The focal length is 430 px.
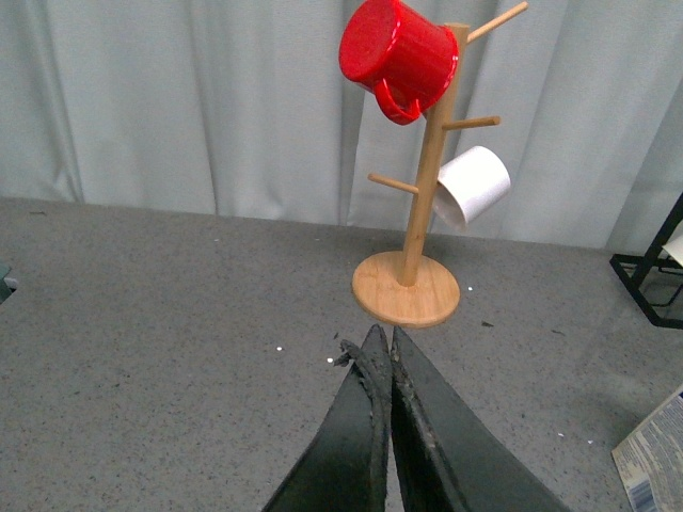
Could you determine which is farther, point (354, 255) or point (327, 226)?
point (327, 226)

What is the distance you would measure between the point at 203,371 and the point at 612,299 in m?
0.503

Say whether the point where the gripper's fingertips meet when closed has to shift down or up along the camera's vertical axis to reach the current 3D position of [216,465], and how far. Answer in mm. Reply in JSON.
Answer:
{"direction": "down", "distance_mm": 141}

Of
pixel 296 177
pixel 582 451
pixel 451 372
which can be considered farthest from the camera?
pixel 296 177

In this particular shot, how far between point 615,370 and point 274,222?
466 millimetres

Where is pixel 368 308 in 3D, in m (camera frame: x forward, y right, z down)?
(0.485, 0.031, 0.053)

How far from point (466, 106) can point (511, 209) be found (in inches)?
7.00

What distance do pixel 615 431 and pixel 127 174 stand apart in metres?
0.669

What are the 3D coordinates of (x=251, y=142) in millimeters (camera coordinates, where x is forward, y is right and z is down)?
(579, -122, -163)

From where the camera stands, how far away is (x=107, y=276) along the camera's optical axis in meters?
0.514

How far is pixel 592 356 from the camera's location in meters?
0.460

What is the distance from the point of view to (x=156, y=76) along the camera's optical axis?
0.531m

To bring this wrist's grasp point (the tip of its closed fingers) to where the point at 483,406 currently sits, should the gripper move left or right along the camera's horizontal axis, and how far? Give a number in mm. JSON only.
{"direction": "right", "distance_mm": 125}

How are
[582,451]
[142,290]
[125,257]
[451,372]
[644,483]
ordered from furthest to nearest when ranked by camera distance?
[125,257] → [142,290] → [451,372] → [582,451] → [644,483]

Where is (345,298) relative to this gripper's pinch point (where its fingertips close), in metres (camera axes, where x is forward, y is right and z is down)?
(0.407, -0.004, 0.021)

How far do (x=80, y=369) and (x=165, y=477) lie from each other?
0.491 feet

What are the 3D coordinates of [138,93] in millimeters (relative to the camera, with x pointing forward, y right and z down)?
(545, -262, -218)

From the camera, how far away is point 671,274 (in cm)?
58.5

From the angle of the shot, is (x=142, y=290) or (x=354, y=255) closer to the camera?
(x=142, y=290)

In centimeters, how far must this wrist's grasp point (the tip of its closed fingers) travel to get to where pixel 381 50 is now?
27.1

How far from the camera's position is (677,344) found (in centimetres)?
48.5

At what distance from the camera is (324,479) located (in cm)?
5.8

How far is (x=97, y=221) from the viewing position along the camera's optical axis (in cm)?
60.7

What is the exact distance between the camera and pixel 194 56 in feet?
1.704

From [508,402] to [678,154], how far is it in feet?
1.452

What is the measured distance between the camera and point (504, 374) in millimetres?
432

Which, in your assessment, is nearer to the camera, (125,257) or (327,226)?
(125,257)
